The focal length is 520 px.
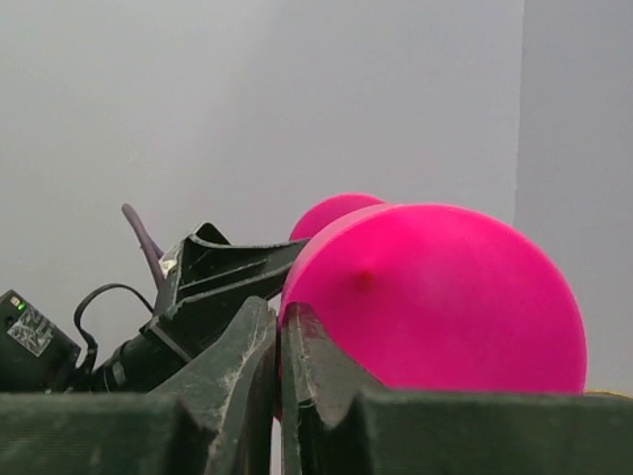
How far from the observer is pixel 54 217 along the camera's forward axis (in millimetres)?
548

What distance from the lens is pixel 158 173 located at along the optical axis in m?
0.578

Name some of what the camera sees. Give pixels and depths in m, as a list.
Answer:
- plain grey wall [67,96]: 0.526 m

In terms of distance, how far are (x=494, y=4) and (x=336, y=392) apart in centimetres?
74.1

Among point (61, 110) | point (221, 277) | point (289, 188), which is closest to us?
point (221, 277)

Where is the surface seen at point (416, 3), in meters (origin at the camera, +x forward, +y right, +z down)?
(0.654, 0.125, -0.292)

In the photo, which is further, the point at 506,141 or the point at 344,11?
the point at 506,141

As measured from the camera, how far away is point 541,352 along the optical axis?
0.467ft

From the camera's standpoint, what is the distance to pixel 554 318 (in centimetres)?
14.0

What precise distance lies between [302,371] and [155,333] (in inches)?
6.40

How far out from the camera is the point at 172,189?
0.589 metres

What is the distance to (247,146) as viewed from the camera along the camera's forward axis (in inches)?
24.13

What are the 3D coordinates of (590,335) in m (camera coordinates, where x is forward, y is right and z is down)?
(0.742, 0.386, 0.138)

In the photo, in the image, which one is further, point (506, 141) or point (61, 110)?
point (506, 141)

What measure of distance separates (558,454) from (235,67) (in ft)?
1.966

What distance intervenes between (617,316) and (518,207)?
8.18 inches

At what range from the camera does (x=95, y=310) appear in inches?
23.19

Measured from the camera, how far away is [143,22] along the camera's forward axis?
536 millimetres
